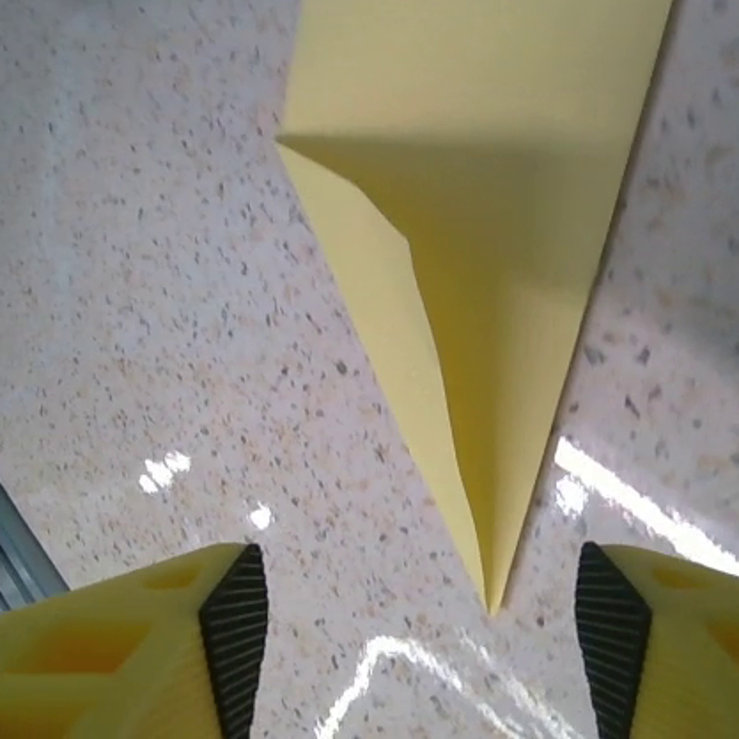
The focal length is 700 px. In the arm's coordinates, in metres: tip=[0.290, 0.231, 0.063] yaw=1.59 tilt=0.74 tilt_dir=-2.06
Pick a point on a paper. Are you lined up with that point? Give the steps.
Paper: pixel (498, 155)
Where the gripper would land if it went straight down: (602, 465)
Offset right in the image ≈ -0.025 m
Offset up in the image ≈ 0.061 m
Image right, in the arm's axes = (cos(yaw), sin(yaw)) = (cos(1.59), sin(1.59)) = (-0.019, 1.000)
Image up, in the arm's axes = (-sin(yaw), cos(yaw)) = (-1.000, -0.019)
Move = offset right * image right + offset up * image up = -0.025 * (-0.019, 1.000) + 0.061 * (-1.000, -0.019) = (-0.061, -0.026) m
Target = tip + move = (0.290, 0.231) + (-0.061, -0.026) = (0.229, 0.205) m
Length of the move = sqrt((-0.061)^2 + (-0.026)^2) = 0.066 m
Lined up (within 0.02 m)? 0.066 >= 0.02, so no
